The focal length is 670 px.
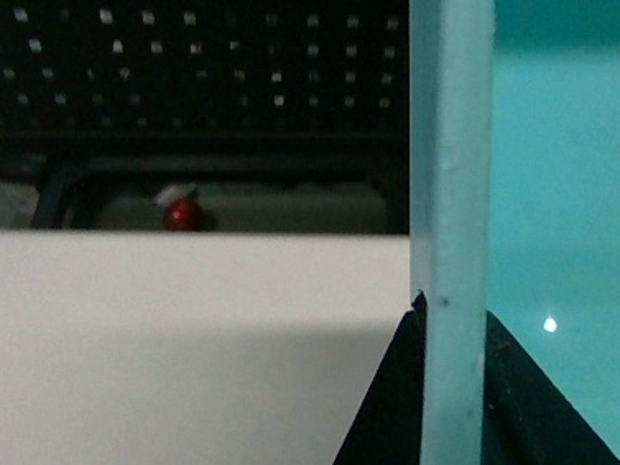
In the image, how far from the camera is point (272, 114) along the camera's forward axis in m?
0.730

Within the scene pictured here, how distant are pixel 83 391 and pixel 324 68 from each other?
0.398 metres

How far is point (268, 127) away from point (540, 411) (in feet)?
2.256

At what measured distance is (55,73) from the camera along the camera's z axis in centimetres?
67.5

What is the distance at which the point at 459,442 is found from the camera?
0.073m

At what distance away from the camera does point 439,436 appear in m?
0.073

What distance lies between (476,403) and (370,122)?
0.680 m

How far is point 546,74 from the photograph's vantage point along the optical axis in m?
0.165

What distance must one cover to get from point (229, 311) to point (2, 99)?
16.77 inches

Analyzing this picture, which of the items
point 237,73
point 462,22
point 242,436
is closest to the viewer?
point 462,22

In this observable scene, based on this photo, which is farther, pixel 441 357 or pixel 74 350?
pixel 74 350

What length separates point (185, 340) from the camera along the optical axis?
1.350ft

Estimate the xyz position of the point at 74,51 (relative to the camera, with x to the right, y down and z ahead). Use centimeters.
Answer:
(-21.8, -17.1, 64.8)

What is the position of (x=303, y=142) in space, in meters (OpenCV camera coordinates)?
(-0.006, -0.101, 0.748)

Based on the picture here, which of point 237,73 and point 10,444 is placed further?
point 237,73

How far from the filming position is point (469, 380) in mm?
73

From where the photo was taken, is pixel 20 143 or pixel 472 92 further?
pixel 20 143

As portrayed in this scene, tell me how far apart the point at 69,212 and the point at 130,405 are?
608 millimetres

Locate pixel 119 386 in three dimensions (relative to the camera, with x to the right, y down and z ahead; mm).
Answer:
(-105, 86, 399)

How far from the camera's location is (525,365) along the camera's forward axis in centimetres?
8.2

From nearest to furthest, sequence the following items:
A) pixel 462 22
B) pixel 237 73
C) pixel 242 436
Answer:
pixel 462 22 < pixel 242 436 < pixel 237 73

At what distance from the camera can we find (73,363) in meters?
0.408

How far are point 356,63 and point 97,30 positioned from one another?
0.240 m
